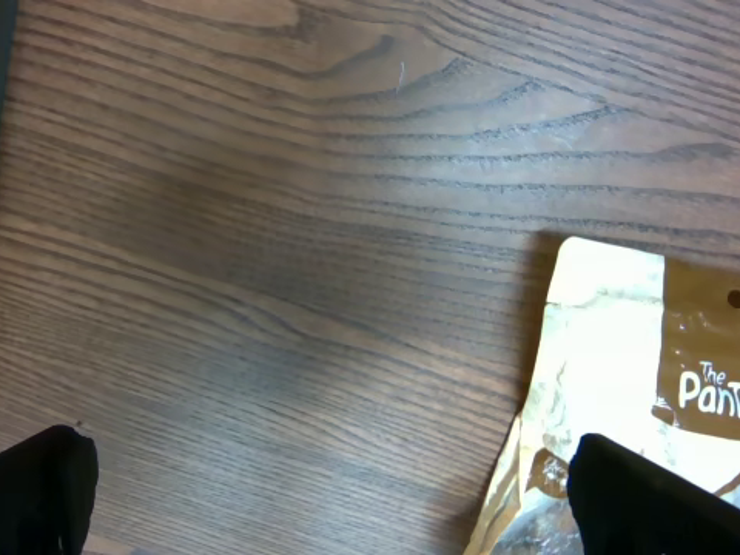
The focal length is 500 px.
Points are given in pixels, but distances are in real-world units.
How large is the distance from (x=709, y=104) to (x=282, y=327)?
0.672 ft

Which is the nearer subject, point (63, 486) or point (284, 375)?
point (63, 486)

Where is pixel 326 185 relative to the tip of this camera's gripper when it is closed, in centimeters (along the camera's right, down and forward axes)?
(-1.1, -7.4, 12.6)

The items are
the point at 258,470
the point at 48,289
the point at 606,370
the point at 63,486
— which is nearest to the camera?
the point at 63,486

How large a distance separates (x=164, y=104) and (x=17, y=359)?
0.149 m

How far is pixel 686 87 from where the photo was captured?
21.5cm

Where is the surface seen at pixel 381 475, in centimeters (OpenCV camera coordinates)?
(0.5, 10.0, 25.4)

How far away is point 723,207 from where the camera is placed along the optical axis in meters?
0.226

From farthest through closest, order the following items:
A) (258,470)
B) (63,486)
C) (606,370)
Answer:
(258,470) > (606,370) > (63,486)

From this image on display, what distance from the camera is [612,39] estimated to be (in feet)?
0.688

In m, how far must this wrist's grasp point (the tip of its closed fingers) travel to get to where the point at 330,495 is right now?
0.180

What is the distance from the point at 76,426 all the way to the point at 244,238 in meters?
0.135

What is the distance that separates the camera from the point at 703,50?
212 millimetres

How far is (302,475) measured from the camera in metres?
0.253

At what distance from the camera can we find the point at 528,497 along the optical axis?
23.6 cm

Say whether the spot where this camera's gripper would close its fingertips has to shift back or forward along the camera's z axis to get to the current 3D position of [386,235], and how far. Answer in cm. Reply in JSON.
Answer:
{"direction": "forward", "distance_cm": 13.1}

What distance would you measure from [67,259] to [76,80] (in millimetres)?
81

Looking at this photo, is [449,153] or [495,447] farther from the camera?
[495,447]

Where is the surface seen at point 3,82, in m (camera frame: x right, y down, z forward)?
(-0.161, -0.086, 0.205)

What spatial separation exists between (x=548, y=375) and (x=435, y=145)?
0.357ft

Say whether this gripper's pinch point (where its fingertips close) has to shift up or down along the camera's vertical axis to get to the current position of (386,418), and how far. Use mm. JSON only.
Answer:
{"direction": "down", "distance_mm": 35}

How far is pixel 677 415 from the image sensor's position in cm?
20.1

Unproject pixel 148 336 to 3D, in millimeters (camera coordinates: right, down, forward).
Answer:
(-108, 29, 235)

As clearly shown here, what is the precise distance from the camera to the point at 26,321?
0.760 feet

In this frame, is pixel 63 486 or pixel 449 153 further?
pixel 449 153

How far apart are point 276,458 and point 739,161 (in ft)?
0.813

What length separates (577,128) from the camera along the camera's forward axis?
21.7 cm
